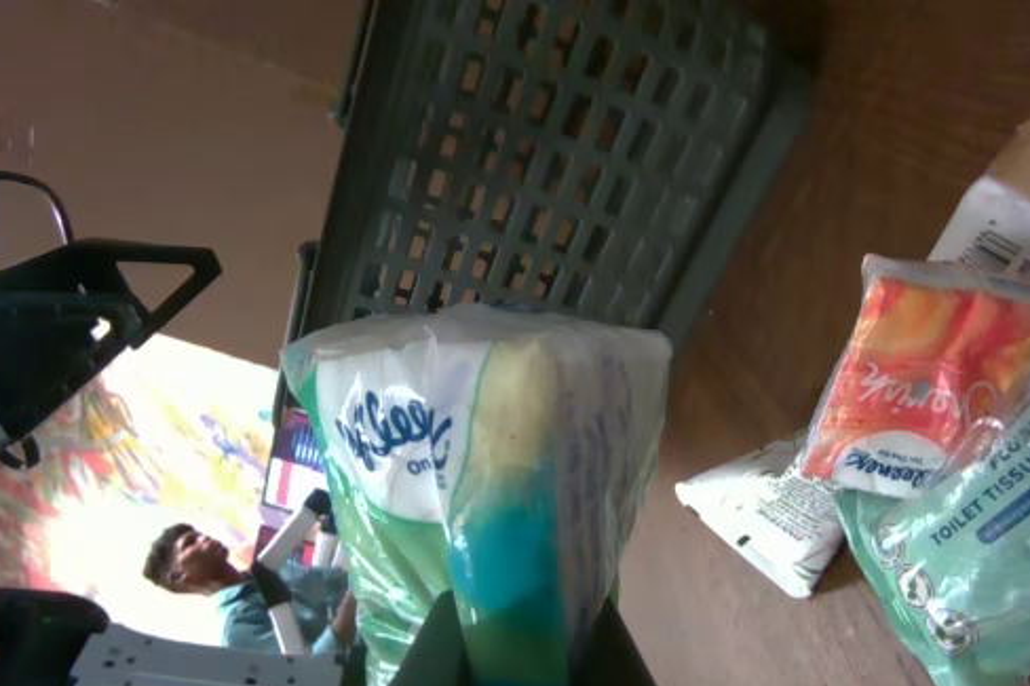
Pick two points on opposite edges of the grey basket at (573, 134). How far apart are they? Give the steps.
Actual span ≈ 28.9 cm
Edges: (340, 162), (773, 174)
Span in pixels = sqrt((773 - 340)^2 + (174 - 162)^2) = 433 px
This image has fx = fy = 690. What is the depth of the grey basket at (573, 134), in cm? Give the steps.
Distance from the camera = focal length * actual span / span in pixels = 690 * 28.9 / 433 = 46.1 cm
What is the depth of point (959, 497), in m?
0.199
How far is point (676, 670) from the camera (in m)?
0.400
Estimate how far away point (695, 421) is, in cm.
47.5
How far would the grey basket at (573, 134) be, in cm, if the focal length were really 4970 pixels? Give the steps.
Distance from the camera = focal length * actual span / span in pixels = 4970 * 28.9 / 433 = 331.7 cm
